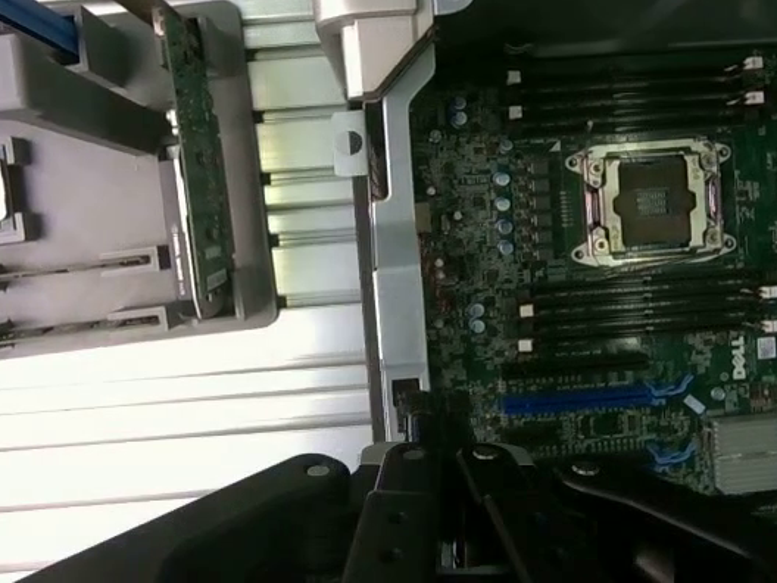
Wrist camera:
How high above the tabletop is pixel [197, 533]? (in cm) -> Its height is 29.0 centimetres.
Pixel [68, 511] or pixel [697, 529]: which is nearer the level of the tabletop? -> Pixel [68, 511] is lower.
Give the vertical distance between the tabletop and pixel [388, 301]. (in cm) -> It's 16.7 centimetres up.
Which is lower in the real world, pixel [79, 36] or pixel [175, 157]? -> Pixel [79, 36] is lower.
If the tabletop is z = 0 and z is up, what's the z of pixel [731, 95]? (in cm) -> Its height is 2.0 centimetres.
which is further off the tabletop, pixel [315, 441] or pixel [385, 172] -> Pixel [385, 172] is higher.
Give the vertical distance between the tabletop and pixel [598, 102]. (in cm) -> Its height is 1.8 centimetres.
